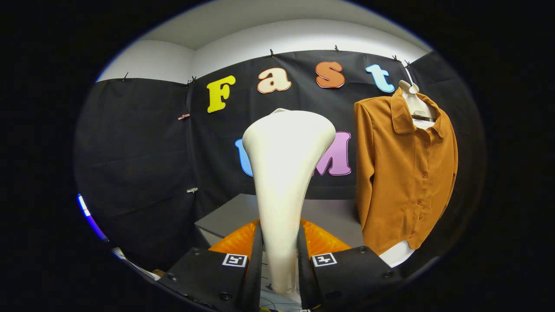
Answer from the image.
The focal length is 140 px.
Straight-line distance, the square printed marker at (235, 260) to the garment steamer at (283, 173)? Use metres.
Answer: About 0.084 m.
Straight-line distance, point (389, 205) to point (253, 81)? Use metres.
Answer: About 1.019 m.
Straight-line distance, point (213, 192) to point (197, 125)? Use metres.
Answer: About 0.643 m.
Straight-line distance, point (294, 196) to point (279, 172)? Use metres.
Answer: About 0.027 m.
